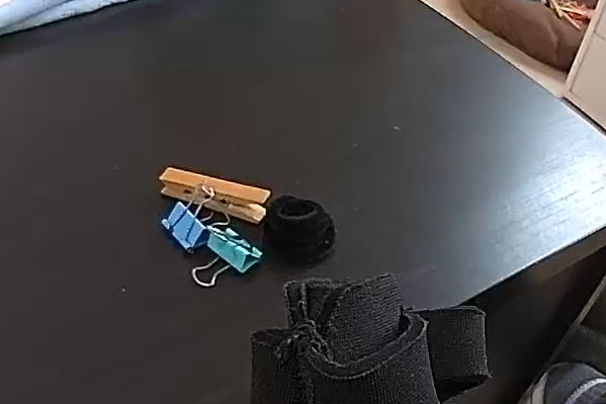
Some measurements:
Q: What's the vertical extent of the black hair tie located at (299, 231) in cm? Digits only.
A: 1.9
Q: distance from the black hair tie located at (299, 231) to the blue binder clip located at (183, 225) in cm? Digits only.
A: 6.1
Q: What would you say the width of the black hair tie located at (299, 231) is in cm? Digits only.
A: 3.6
